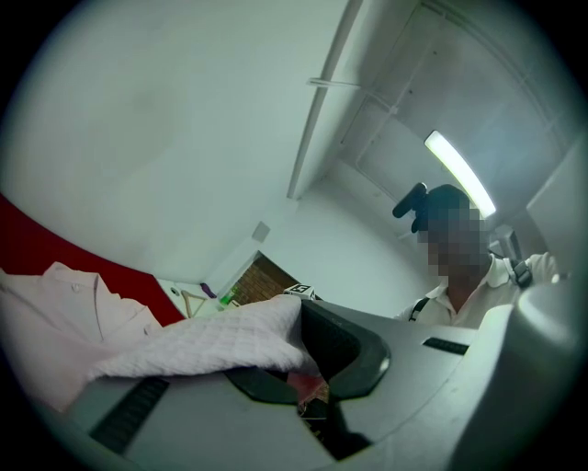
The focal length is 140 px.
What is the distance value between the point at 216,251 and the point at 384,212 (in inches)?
94.68

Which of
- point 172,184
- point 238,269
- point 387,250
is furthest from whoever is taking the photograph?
point 387,250

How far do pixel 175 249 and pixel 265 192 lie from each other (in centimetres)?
78.2

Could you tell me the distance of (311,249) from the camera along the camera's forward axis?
1.675 meters

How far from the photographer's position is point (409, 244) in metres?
2.119

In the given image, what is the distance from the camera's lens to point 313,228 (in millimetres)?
1793

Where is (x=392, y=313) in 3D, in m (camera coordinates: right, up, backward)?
(1.355, -1.144, -1.596)

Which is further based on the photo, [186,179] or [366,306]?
[366,306]

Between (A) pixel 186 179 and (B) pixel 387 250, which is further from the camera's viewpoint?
(B) pixel 387 250

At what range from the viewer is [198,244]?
2.531 ft

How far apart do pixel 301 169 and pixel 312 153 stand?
0.627 feet

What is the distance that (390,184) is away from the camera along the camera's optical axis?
174.5 cm

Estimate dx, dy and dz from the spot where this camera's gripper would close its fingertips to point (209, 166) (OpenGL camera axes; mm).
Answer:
(-385, 339, -393)

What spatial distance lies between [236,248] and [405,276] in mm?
2516

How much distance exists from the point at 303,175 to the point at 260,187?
0.612m

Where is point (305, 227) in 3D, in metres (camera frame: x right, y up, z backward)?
(0.102, 0.068, -1.766)

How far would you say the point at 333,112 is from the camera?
934mm

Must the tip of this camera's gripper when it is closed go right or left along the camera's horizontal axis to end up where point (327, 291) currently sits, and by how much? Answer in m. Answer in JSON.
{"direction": "right", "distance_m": 0.341}

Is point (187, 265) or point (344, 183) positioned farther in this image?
point (344, 183)

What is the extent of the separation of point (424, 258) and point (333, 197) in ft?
7.086

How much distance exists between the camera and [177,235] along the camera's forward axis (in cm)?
57.2

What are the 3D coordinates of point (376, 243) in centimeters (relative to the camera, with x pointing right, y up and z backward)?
(121.4, -15.9, -198.2)

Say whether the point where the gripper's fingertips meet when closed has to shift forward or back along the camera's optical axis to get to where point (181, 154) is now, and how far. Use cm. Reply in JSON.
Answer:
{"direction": "forward", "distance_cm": 25.0}

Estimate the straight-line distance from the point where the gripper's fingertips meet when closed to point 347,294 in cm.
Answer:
172.6

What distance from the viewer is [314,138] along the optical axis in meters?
1.018

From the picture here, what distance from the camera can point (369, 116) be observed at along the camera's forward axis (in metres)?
1.277

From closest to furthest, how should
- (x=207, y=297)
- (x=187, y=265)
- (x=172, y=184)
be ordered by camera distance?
(x=172, y=184)
(x=187, y=265)
(x=207, y=297)
